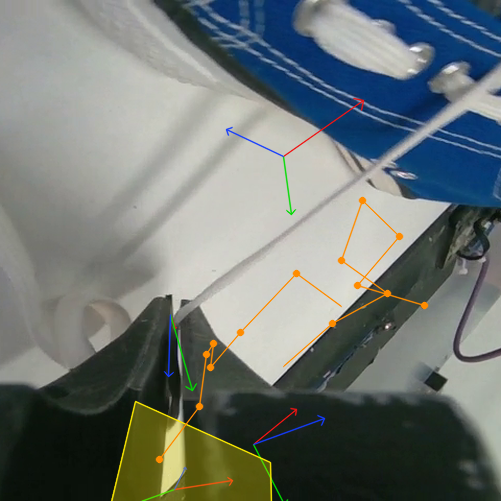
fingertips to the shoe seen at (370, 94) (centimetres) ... 8
